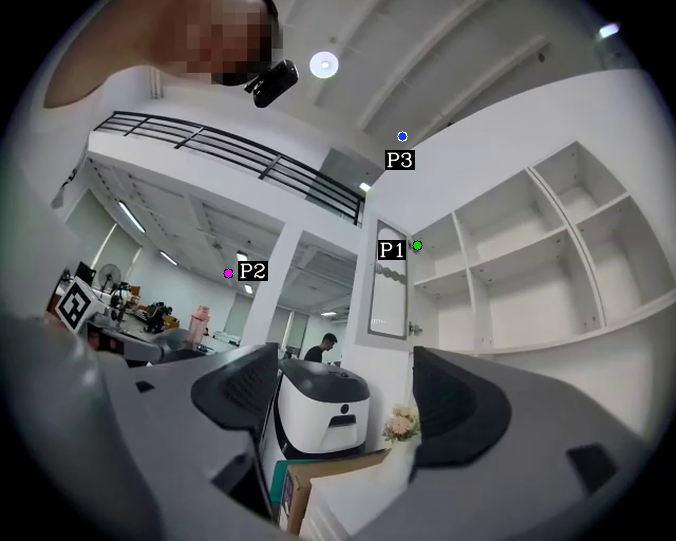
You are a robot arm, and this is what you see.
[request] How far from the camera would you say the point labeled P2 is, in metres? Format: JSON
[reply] {"estimate_m": 4.52}
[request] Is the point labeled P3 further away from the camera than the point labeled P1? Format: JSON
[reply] {"estimate": true}
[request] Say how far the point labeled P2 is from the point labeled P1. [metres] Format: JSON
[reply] {"estimate_m": 5.44}
